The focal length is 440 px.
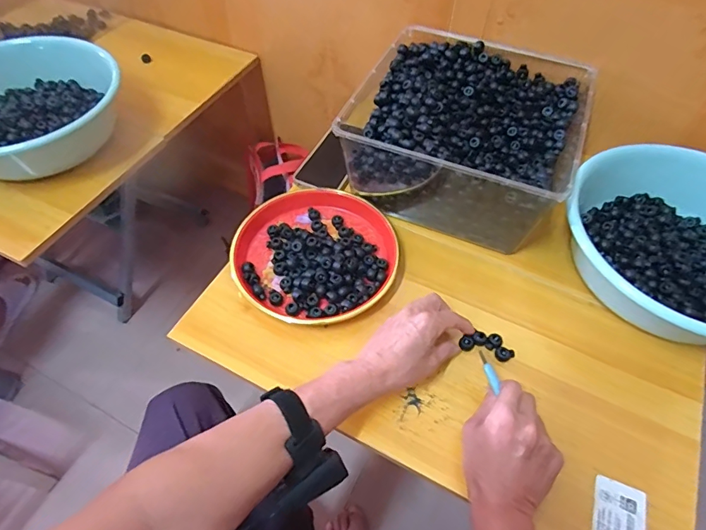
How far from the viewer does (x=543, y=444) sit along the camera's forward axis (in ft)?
1.390

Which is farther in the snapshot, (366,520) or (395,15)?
(366,520)

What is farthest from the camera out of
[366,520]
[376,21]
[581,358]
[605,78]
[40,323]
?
[40,323]

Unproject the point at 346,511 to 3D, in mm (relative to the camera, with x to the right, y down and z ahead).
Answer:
(-12, 474, 855)

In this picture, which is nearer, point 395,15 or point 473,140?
point 473,140

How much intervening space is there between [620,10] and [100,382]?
115.0 centimetres

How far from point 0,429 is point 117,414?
20.8 cm

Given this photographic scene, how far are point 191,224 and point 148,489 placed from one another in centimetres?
93.7

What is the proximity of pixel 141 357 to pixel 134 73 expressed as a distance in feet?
2.003

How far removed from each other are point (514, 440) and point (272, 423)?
0.227 m

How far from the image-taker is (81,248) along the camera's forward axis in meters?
1.194

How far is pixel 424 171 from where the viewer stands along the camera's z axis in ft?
1.793

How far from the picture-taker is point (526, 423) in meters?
0.424

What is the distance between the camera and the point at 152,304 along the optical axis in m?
1.099

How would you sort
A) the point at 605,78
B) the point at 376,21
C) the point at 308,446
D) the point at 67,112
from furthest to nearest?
1. the point at 376,21
2. the point at 67,112
3. the point at 605,78
4. the point at 308,446

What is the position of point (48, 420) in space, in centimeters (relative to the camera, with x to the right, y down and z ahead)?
(-61.5, 31.5, 90.1)

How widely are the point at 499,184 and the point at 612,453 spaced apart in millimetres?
317

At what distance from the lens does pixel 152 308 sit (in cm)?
109.4

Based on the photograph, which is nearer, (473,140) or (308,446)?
(308,446)

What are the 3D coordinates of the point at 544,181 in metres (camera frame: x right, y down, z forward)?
(0.241, -0.105, 0.559)

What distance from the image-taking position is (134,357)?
102.8 centimetres

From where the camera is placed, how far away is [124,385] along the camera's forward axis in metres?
0.984

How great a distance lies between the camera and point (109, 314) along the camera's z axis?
1.081 meters
